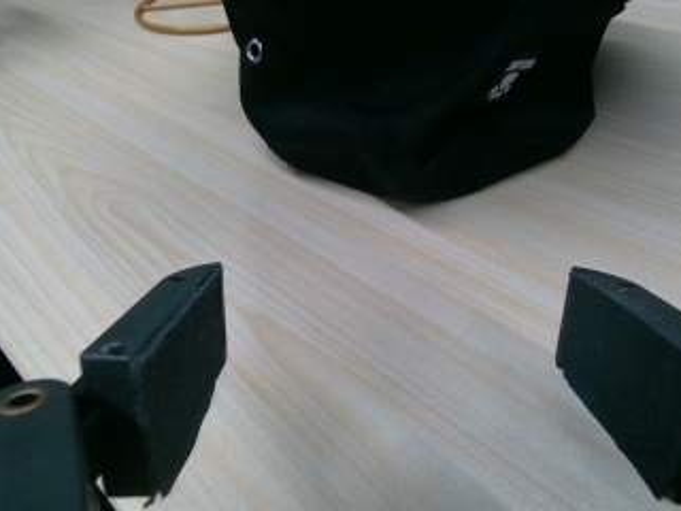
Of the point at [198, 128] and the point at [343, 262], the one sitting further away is the point at [198, 128].
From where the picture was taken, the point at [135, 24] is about 0.42 metres away.
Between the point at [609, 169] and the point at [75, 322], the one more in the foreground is the point at [75, 322].
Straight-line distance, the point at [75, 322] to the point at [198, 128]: 0.14 metres.
